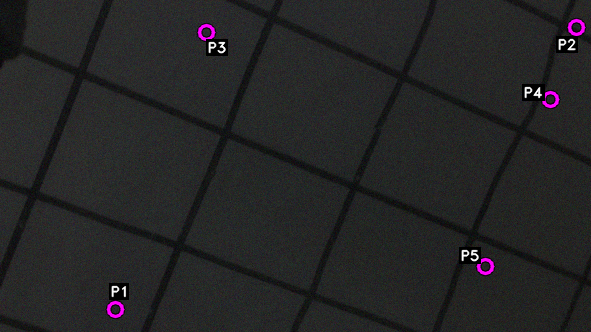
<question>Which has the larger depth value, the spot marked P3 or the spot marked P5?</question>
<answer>The spot marked P5</answer>
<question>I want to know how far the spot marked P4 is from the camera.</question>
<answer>10.1 inches</answer>
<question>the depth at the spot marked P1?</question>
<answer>8.8 inches</answer>
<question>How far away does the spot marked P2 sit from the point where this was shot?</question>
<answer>10.0 inches</answer>
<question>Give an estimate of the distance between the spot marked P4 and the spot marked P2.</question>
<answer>1.0 inches</answer>
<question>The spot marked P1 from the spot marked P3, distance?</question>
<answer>3.7 inches</answer>
